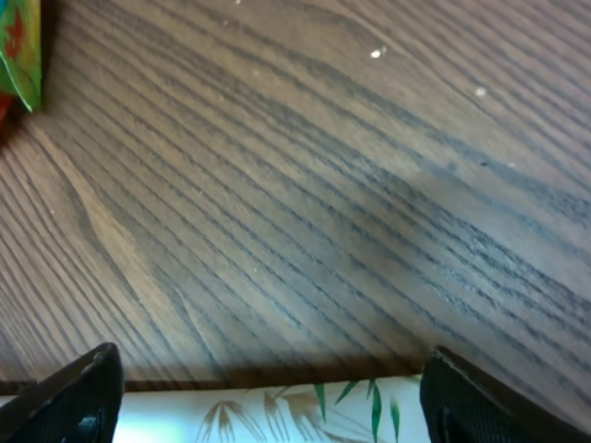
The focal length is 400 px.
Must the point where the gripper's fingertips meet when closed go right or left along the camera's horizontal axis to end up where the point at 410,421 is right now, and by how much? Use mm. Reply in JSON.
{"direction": "right", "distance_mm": 39}

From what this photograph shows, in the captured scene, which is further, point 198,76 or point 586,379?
point 198,76

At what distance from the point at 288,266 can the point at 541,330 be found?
0.266ft

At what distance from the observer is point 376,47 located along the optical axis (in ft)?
0.47

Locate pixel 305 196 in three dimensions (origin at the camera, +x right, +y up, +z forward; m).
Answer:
(0.003, 0.009, 0.144)

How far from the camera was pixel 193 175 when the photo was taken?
0.15m

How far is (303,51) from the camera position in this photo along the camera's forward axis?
0.15 metres

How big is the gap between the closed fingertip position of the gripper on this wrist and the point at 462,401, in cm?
4.2

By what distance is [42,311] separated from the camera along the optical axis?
16.2cm

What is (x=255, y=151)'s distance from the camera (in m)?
0.15

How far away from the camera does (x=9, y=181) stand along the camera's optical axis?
172mm

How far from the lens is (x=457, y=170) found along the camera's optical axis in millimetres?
135

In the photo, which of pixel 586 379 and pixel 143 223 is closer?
pixel 586 379

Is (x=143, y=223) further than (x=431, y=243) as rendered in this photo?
Yes

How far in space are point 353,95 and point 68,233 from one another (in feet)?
0.42

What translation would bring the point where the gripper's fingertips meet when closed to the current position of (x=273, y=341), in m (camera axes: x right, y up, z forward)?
(-0.001, -0.008, 0.047)

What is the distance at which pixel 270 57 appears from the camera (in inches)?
6.00

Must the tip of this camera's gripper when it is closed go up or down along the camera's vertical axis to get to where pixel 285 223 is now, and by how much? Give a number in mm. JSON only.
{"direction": "up", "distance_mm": 34}

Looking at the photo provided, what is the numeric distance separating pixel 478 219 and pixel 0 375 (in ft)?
0.66

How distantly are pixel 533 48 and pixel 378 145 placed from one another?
0.06 metres

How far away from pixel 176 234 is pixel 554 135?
5.27 inches

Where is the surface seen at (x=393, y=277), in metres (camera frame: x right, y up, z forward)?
(0.032, -0.019, 0.136)

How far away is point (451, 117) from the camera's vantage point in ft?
0.45

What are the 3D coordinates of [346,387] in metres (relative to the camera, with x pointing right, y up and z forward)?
(0.016, -0.053, 0.128)

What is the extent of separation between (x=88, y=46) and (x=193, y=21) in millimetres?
52
